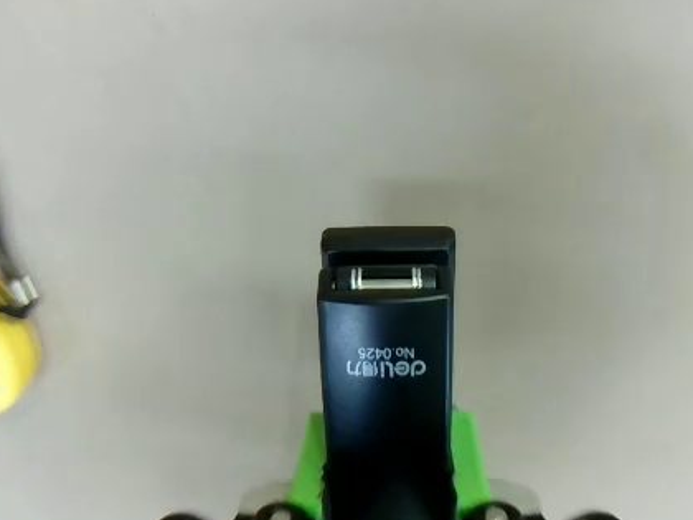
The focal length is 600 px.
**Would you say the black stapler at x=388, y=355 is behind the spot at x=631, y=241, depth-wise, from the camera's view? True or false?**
False

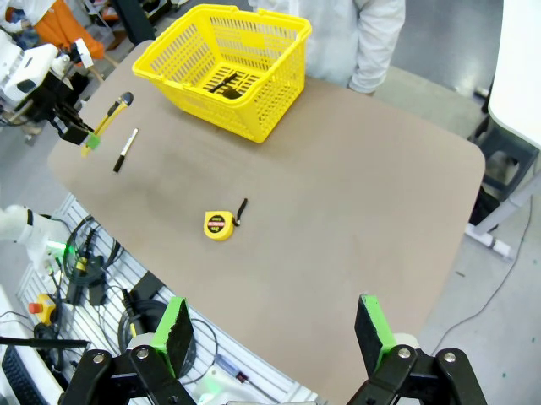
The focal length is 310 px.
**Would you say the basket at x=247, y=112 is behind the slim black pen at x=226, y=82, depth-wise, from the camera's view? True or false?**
False

